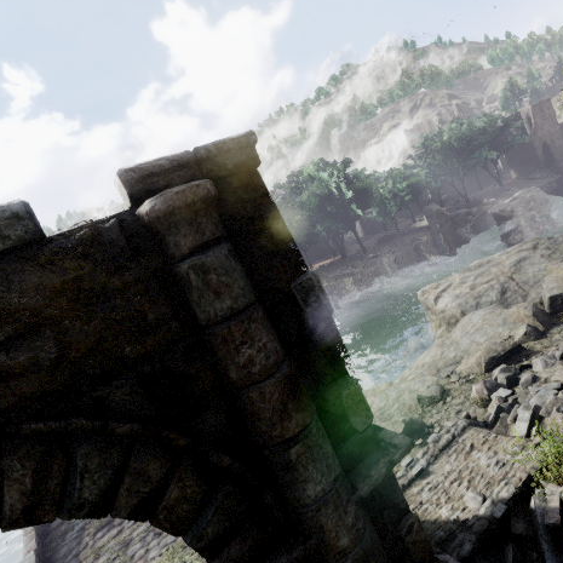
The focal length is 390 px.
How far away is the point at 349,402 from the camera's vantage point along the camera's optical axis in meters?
4.27

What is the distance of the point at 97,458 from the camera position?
3193mm

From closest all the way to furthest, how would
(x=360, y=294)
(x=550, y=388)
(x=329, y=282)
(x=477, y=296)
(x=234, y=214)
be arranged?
1. (x=234, y=214)
2. (x=550, y=388)
3. (x=477, y=296)
4. (x=360, y=294)
5. (x=329, y=282)

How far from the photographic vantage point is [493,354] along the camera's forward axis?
10.4m

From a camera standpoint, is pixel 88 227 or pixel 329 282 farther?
pixel 329 282

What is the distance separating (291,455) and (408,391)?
8.94 metres

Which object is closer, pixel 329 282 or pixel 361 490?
pixel 361 490

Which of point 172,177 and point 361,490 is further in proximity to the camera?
point 361,490

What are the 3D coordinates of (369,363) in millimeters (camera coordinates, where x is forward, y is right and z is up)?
(20943, 4835, -4414)

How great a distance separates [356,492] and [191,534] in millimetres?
1597

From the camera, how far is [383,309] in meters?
29.2

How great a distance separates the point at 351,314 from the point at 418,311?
6.09 metres

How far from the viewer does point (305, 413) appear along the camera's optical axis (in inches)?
146

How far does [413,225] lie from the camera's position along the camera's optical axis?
5039cm

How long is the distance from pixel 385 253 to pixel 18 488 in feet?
141

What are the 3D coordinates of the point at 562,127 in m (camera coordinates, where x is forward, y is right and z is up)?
(58.72, 45.49, 24.93)

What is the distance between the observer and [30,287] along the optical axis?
310cm

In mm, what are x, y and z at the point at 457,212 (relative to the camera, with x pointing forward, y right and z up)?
(48922, 23042, 9103)

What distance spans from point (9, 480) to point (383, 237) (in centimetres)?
4862

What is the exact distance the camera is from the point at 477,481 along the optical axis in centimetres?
622

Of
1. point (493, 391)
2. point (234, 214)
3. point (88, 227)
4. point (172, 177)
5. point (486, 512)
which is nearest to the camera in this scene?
point (88, 227)

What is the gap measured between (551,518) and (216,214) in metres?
5.53

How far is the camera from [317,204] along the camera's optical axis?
4397cm
